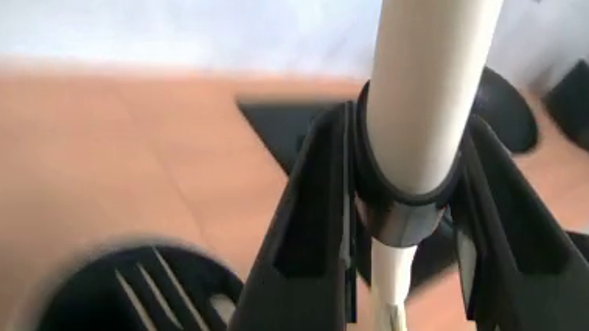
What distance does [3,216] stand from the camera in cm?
53.0

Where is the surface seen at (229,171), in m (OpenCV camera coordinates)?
(-0.094, 0.008, 0.754)

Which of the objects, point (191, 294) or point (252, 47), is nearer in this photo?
point (191, 294)

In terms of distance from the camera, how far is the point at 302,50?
103.2 cm

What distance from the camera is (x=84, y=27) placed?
0.707 meters

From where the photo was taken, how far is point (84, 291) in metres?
0.297

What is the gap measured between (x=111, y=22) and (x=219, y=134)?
0.218 metres

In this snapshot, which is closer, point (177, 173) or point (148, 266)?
point (148, 266)

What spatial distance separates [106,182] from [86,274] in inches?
13.36

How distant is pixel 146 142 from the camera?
2.317 feet

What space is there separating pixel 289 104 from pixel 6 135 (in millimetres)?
497

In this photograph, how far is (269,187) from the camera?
0.773 m

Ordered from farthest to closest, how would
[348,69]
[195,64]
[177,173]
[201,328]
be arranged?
[348,69] → [195,64] → [177,173] → [201,328]

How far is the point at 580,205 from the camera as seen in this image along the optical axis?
1.186m

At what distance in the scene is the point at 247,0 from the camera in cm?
83.5

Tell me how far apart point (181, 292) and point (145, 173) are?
0.367 m

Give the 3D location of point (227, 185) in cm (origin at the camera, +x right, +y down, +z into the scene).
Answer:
(-9.3, 2.8, 73.1)

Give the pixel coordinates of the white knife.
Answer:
(434,33)
